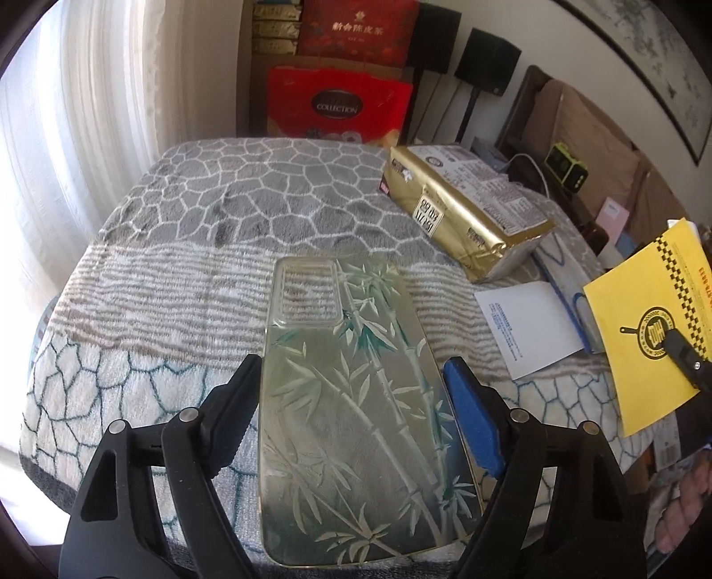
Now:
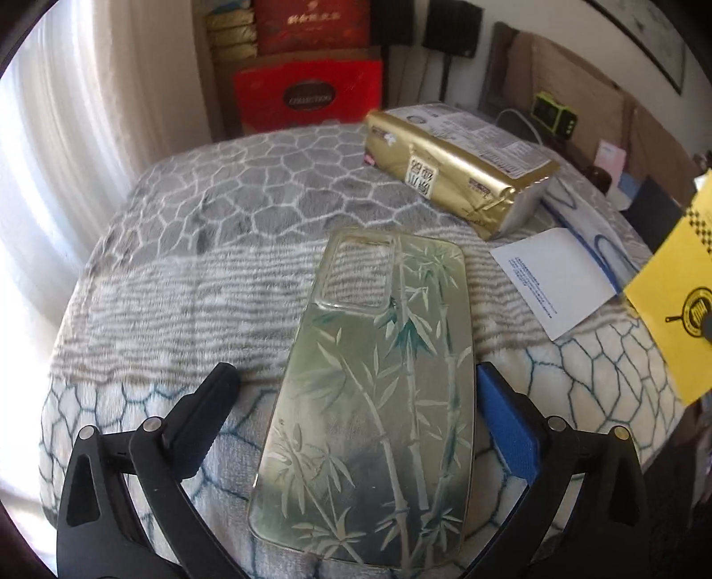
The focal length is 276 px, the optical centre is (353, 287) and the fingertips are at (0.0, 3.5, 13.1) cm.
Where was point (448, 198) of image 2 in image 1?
[447, 240]
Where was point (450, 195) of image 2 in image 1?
[449, 238]
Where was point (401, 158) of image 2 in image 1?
[413, 194]
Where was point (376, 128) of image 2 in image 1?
[397, 161]
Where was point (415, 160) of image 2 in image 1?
[425, 200]
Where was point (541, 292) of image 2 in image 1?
[512, 337]
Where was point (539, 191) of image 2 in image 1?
[531, 245]
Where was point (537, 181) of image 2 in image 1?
[529, 239]
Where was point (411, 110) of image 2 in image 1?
[431, 150]
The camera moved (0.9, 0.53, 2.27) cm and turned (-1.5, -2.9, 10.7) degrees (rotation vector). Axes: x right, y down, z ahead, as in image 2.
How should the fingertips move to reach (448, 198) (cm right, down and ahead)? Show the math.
In image 1: (447, 240)
Lens distortion: too large to triangulate
Estimated depth ≈ 16.8 cm
Right of the camera ≈ 6.3 cm
Down from the camera ≈ -5.9 cm
From the fingertips = (right, down, depth) - fingertips = (6.3, -5.9, 16.8) - (0.0, 3.5, 13.1) = (6.3, -9.4, 3.7) cm
Between the fingers? no
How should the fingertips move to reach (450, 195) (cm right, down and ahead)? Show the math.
In image 1: (449, 238)
Lens distortion: too large to triangulate
Estimated depth ≈ 16.6 cm
Right of the camera ≈ 6.3 cm
Down from the camera ≈ -6.0 cm
From the fingertips = (right, down, depth) - fingertips = (6.3, -6.0, 16.6) - (0.0, 3.5, 13.1) = (6.3, -9.5, 3.5) cm
Between the fingers? no
